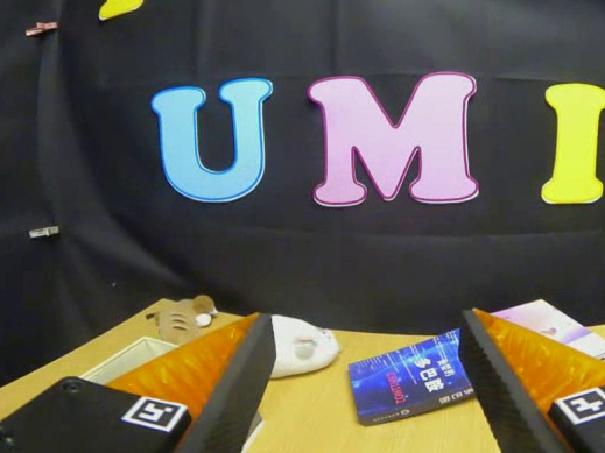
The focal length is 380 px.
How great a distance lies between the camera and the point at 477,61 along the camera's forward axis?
2.271 feet

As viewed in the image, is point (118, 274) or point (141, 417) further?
point (118, 274)

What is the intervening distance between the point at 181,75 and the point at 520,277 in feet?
3.409

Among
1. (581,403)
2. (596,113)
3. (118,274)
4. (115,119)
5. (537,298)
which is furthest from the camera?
(118,274)

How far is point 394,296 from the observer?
2.961ft

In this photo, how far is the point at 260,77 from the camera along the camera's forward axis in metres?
0.834

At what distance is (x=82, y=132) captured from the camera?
1046mm

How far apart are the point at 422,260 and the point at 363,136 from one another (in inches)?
13.94

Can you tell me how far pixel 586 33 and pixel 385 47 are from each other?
1.656ft

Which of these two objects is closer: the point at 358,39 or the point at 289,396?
the point at 289,396

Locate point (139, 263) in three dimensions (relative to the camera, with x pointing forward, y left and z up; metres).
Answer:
(1.129, 0.515, -0.150)

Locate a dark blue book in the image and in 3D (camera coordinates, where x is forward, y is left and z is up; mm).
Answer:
(412,383), at (575, -167, -310)

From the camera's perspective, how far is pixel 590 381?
0.254ft

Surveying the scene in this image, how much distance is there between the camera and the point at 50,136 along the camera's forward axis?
40.82 inches

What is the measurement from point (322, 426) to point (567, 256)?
27.80 inches

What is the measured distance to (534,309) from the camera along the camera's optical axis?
0.667 m

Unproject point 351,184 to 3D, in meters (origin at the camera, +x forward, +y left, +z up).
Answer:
(0.846, -0.109, 0.107)

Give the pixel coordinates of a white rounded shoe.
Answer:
(301,346)

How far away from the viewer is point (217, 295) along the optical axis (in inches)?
42.66
